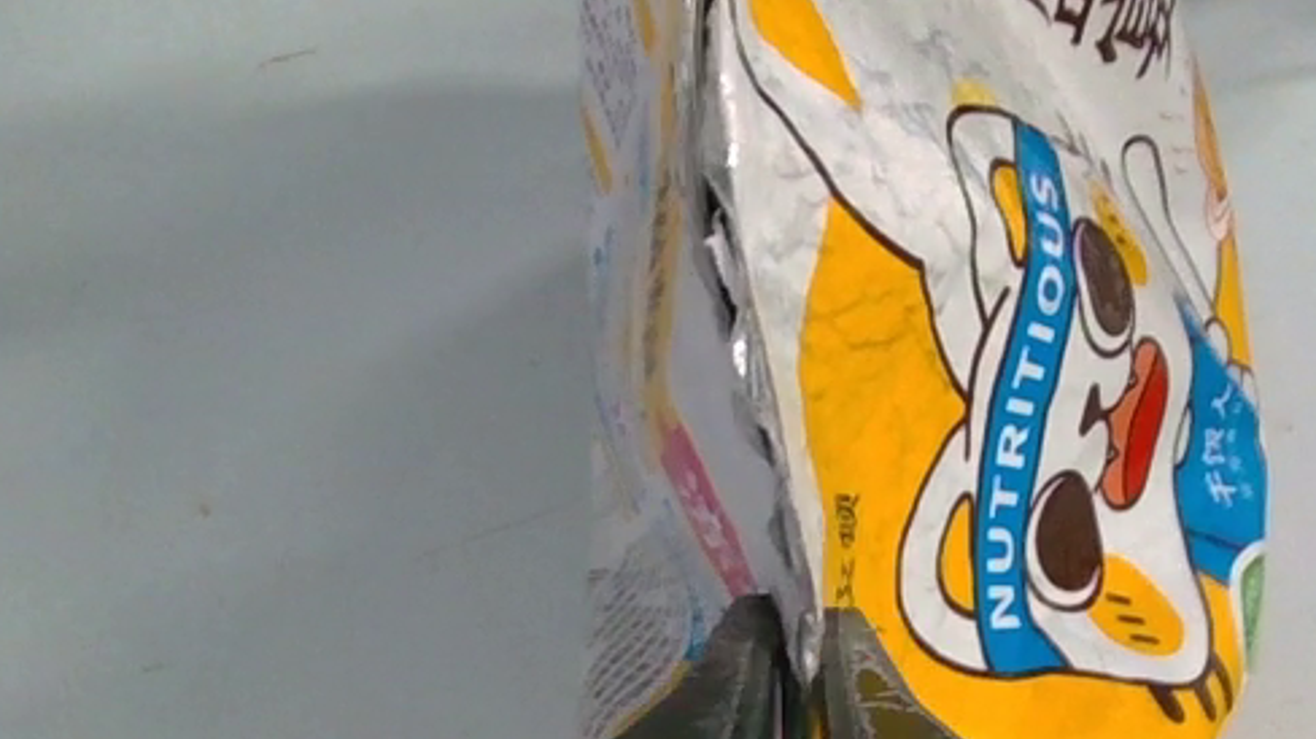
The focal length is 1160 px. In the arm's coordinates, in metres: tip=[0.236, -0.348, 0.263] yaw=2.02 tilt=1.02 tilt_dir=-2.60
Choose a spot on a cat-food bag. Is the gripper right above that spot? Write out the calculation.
Cat-food bag: pixel (931, 435)
Spot straight below the gripper: (789, 628)
Gap right in the picture: about 0.018 m
Gap up in the picture: about 0.030 m
Picture right, in the arm's axes = (cos(yaw), sin(yaw)) = (cos(2.02), sin(2.02)) = (-0.434, 0.901)
Picture up, in the arm's axes = (-sin(yaw), cos(yaw)) = (-0.901, -0.434)
Move = gap right * picture right + gap up * picture up = 0.018 * (-0.434, 0.901) + 0.030 * (-0.901, -0.434) = (-0.035, 0.003) m
Goal = tip + move = (0.236, -0.348) + (-0.035, 0.003) = (0.201, -0.345) m
Length of the move = sqrt((-0.035)^2 + 0.003^2) = 0.035 m
Lined up (within 0.02 m)? 0.035 >= 0.02, so no
